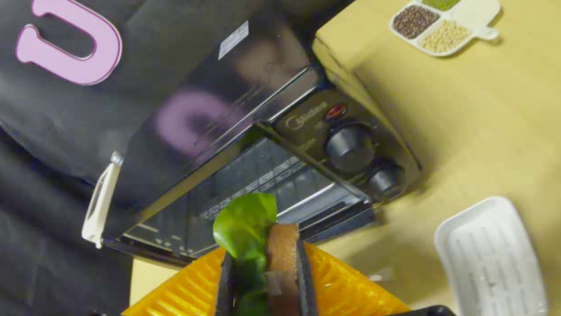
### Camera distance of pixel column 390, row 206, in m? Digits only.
0.307

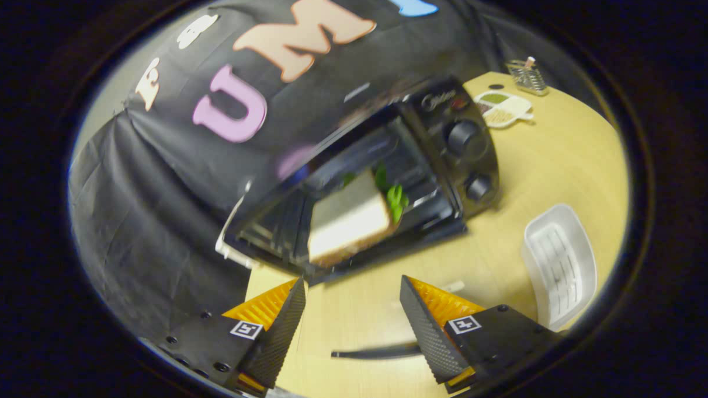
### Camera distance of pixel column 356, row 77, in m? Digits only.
0.475

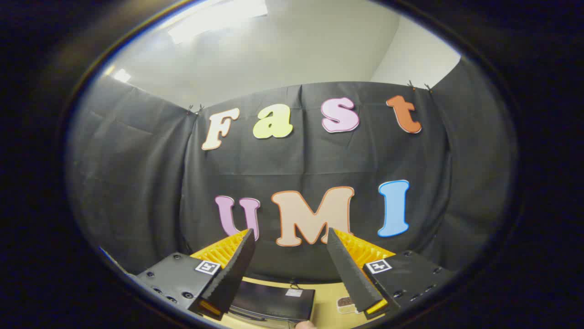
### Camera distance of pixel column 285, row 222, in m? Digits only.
0.653

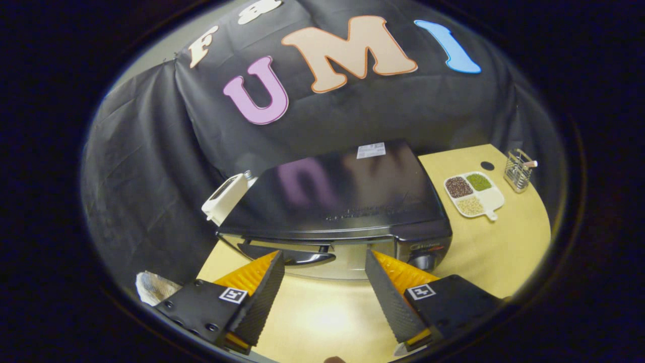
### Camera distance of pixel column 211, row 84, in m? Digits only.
0.471

